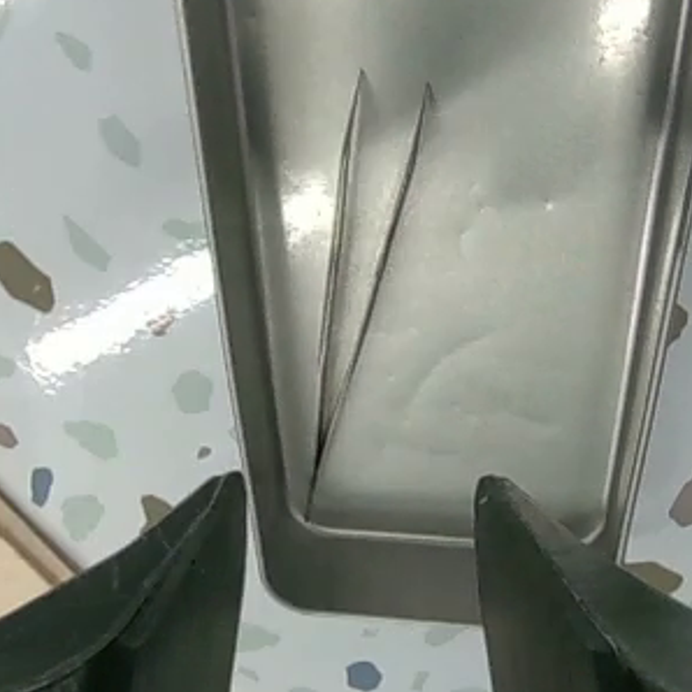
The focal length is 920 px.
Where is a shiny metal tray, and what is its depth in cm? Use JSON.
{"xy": [453, 19], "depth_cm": 17.1}
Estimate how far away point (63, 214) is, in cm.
20.6
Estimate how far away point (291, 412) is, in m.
0.231
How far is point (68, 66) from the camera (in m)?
0.186
